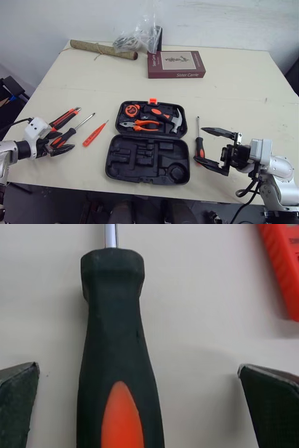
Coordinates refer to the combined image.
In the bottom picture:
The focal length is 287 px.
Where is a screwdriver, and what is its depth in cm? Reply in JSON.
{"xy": [121, 416], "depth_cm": 8.0}
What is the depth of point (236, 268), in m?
0.121
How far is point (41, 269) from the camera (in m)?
0.115
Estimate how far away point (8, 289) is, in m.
0.113
